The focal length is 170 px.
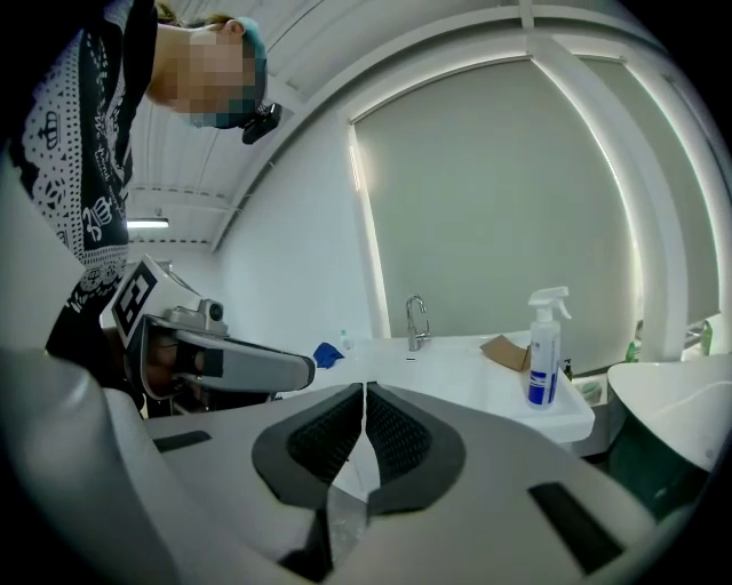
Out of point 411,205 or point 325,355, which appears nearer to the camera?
point 325,355

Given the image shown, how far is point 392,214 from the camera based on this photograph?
1019 millimetres

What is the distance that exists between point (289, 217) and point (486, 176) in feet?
4.906

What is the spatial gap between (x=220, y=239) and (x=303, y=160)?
9.516 feet

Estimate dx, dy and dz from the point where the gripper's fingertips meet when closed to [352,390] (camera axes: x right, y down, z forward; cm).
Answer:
(-0.1, 0.1, -1.2)

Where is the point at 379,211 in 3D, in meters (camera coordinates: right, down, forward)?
(0.090, -0.588, 1.072)

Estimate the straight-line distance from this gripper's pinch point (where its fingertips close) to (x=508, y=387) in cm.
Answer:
48.0

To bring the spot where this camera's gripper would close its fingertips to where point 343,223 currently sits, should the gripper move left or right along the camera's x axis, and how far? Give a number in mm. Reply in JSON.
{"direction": "left", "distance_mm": 135}

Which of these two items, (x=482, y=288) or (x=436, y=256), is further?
(x=436, y=256)

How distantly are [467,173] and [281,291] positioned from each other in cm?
167.3

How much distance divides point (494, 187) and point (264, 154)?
2.162 meters

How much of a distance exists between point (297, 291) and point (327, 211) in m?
0.674

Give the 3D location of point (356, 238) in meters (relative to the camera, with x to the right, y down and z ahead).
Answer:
(-0.057, -0.365, 0.986)

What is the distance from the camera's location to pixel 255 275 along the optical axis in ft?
6.069

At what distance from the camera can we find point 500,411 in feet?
0.870

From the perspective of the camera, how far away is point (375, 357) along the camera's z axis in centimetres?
80.0

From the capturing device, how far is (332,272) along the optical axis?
1.115m

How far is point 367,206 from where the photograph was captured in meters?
1.097

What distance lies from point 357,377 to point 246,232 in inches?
97.09

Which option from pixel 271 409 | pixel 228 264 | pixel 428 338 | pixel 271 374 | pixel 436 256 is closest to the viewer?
pixel 271 409

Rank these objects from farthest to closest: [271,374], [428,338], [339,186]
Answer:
[339,186]
[428,338]
[271,374]

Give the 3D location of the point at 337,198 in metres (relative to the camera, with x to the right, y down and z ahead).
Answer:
(-0.188, -0.684, 1.049)

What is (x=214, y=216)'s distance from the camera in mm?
2314

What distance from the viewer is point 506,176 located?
0.630 metres

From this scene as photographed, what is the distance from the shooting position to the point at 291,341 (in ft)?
4.882

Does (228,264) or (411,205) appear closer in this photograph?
(411,205)

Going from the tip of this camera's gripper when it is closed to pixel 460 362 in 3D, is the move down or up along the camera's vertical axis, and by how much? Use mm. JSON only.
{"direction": "down", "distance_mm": 186}
